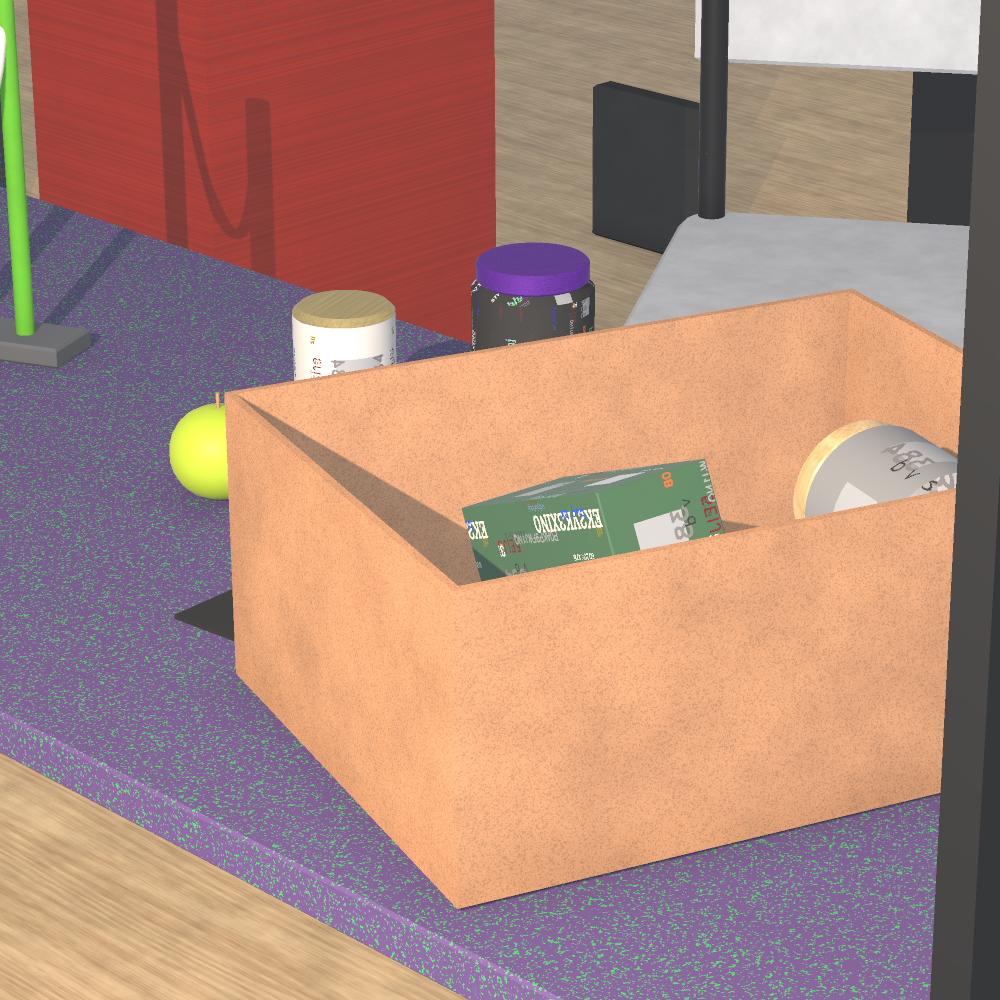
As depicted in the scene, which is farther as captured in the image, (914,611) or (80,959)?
(80,959)

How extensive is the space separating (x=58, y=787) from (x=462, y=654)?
5.490 ft

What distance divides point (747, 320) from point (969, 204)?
2.473m

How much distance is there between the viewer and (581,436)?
186.8 centimetres

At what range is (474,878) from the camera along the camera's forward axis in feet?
5.166

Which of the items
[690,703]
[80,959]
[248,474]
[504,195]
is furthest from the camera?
[504,195]

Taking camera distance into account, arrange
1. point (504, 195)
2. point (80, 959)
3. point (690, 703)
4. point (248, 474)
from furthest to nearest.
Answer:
1. point (504, 195)
2. point (80, 959)
3. point (248, 474)
4. point (690, 703)

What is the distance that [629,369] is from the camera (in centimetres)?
186.6

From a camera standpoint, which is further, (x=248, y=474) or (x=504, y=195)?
(x=504, y=195)

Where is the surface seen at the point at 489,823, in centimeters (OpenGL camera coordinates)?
(-0.5, -15.7, -156.7)

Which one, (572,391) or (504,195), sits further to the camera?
(504,195)

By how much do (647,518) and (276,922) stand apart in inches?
52.84

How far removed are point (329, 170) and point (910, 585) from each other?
5.227 ft

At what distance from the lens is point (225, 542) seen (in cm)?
201.0

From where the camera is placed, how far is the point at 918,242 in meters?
3.219

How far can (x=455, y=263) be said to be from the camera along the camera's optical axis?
3.296m

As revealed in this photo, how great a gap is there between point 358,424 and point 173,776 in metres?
0.229

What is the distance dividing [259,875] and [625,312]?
2841mm

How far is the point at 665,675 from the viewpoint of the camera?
158.3 centimetres

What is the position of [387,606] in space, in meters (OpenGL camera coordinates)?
(-0.056, -0.053, -1.593)

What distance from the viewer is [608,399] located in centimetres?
186.7

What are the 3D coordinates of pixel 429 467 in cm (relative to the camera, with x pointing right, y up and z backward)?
(-4.0, 1.8, -183.1)

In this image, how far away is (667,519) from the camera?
5.359 feet
